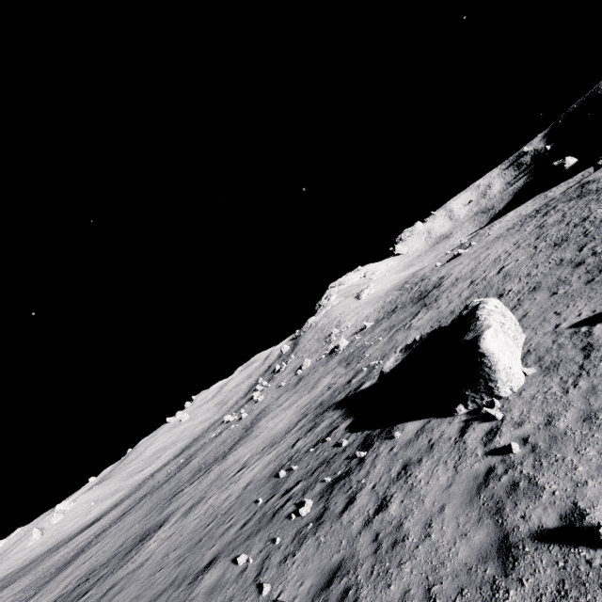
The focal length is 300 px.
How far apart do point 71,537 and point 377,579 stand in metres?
68.2

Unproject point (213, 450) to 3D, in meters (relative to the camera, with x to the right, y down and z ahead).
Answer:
(-11.10, 18.82, 38.00)

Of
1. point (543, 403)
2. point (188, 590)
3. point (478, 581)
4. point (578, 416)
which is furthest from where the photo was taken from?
point (188, 590)

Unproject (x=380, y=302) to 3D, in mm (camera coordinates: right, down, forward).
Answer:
(18369, 326, 69562)

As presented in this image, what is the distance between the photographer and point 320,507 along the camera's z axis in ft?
32.8

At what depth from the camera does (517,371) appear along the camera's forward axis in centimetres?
908

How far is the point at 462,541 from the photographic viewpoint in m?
5.66

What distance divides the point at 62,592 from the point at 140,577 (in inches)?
513

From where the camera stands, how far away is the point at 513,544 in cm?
503

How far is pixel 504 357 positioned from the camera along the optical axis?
8891 millimetres

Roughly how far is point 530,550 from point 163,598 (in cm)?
1284

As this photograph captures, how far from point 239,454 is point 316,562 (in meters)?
20.2

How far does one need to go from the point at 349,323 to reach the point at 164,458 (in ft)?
196

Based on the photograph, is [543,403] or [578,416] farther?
[543,403]

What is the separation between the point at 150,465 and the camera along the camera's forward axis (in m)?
78.9

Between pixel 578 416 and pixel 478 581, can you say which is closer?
pixel 478 581

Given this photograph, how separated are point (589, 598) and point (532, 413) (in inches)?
174

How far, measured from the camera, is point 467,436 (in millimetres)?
8398

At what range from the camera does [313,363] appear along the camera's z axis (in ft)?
179

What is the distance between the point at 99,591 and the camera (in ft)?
53.7

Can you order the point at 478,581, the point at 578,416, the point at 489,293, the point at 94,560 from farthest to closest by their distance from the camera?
the point at 94,560 → the point at 489,293 → the point at 578,416 → the point at 478,581

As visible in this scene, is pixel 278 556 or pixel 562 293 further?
pixel 562 293

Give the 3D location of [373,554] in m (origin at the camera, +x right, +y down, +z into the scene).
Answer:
(1.63, 5.67, 6.73)
